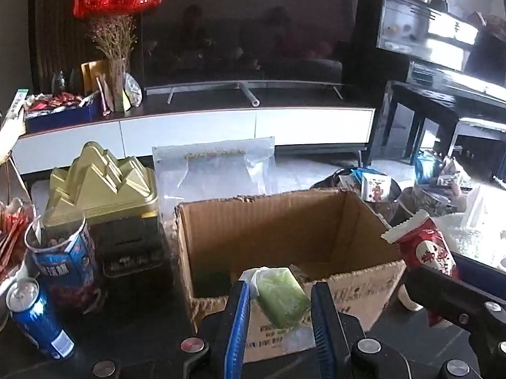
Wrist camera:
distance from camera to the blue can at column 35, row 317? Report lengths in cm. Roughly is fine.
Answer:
about 24 cm
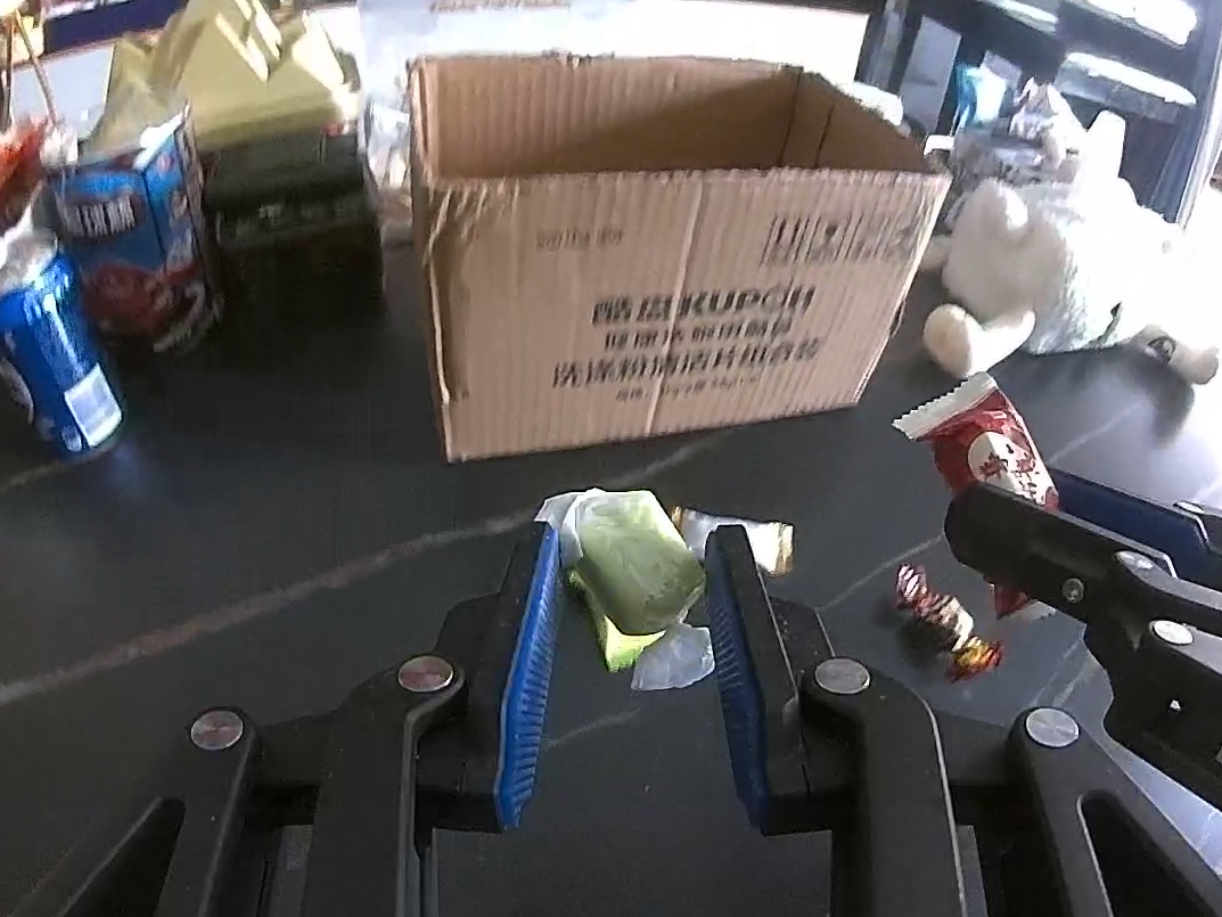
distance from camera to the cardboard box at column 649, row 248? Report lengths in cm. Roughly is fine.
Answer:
about 27 cm
